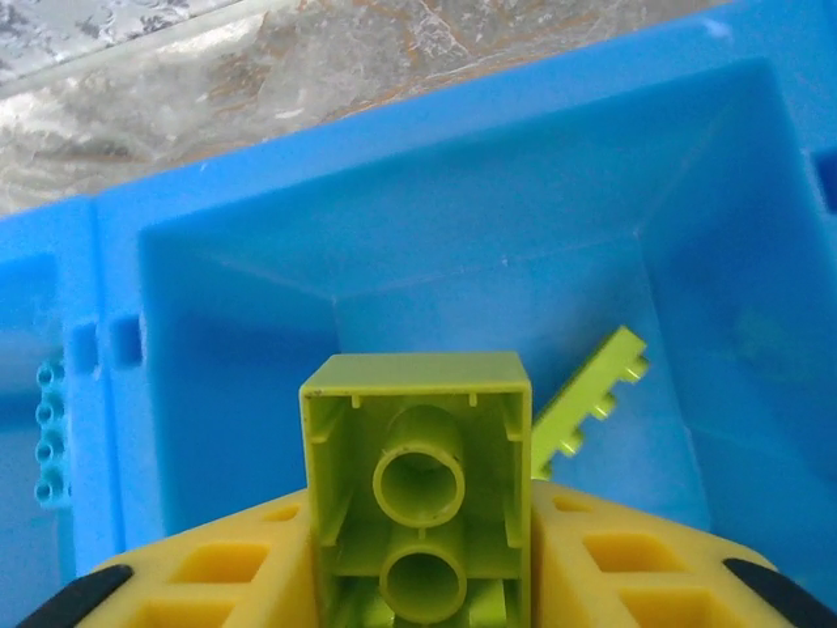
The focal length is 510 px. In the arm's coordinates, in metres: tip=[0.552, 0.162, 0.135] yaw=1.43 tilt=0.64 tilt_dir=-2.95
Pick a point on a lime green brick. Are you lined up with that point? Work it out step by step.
Lime green brick: at (420, 497)
Spot straight below the gripper: (426, 508)
Gap right in the picture ≈ 0.002 m
Gap up in the picture ≈ 0.005 m
Picture right, in the arm's axes = (cos(yaw), sin(yaw)) = (cos(1.43), sin(1.43)) = (0.140, 0.990)
Picture up, in the arm's axes = (-sin(yaw), cos(yaw)) = (-0.990, 0.140)
Move = gap right × picture right + gap up × picture up = 0.002 × (0.140, 0.990) + 0.005 × (-0.990, 0.140) = (-0.005, 0.003) m
New position = tip + move = (0.552, 0.162) + (-0.005, 0.003) = (0.547, 0.165) m
Length of the move = √((-0.005)² + 0.003²) = 0.006 m
Lined up (within 0.02 m)? 0.006 < 0.02, so yes
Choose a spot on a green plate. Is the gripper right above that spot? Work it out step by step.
Green plate: at (589, 393)
Spot straight below the gripper: (426, 508)
Gap right in the picture ≈ 0.036 m
Gap up in the picture ≈ 0.020 m
Picture right, in the arm's axes = (cos(yaw), sin(yaw)) = (cos(1.43), sin(1.43)) = (0.140, 0.990)
Picture up, in the arm's axes = (-sin(yaw), cos(yaw)) = (-0.990, 0.140)
Move = gap right × picture right + gap up × picture up = 0.036 × (0.140, 0.990) + 0.020 × (-0.990, 0.140) = (-0.015, 0.038) m
New position = tip + move = (0.552, 0.162) + (-0.015, 0.038) = (0.537, 0.200) m
Length of the move = √((-0.015)² + 0.038²) = 0.041 m
Lined up (within 0.02 m)? 0.041 ≥ 0.02, so no
